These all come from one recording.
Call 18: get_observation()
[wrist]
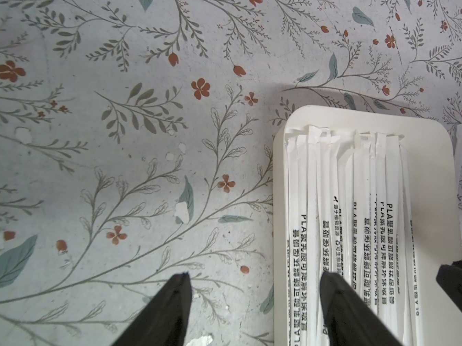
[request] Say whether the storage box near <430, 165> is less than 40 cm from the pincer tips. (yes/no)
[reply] Yes
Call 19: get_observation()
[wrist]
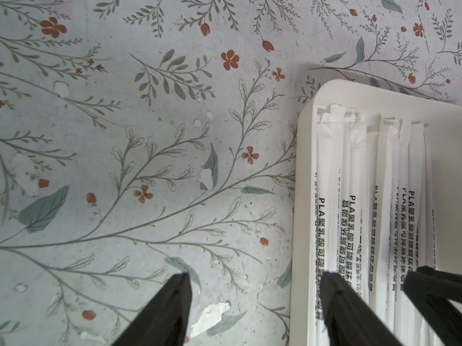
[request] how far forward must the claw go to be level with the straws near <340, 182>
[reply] 11.1 cm
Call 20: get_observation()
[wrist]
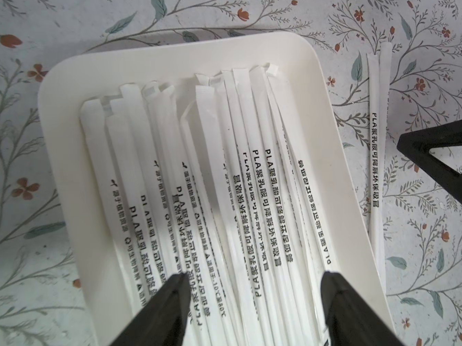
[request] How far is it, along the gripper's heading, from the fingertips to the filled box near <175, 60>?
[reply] 11.1 cm
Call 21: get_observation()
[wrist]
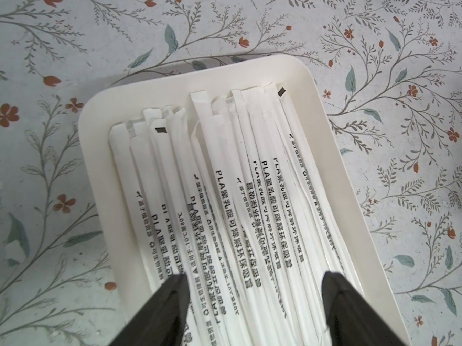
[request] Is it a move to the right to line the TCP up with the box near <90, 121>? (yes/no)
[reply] No
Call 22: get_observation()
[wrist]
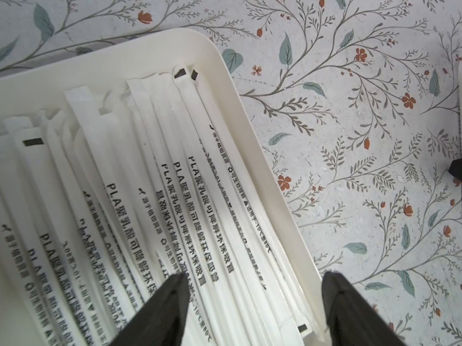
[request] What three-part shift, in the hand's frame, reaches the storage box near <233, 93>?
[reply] 2.3 cm left / 4.8 cm up / 11.1 cm forward
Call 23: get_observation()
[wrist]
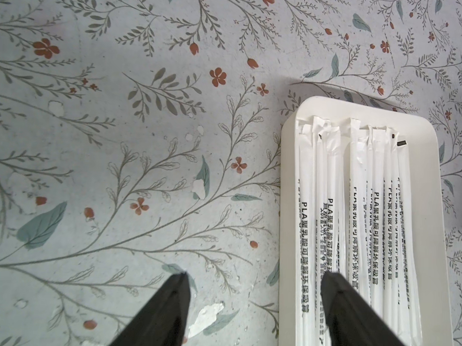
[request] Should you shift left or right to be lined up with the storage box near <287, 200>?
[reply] Right
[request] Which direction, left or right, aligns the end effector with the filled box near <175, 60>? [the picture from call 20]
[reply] Left
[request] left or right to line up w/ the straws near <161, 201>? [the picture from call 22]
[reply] Left
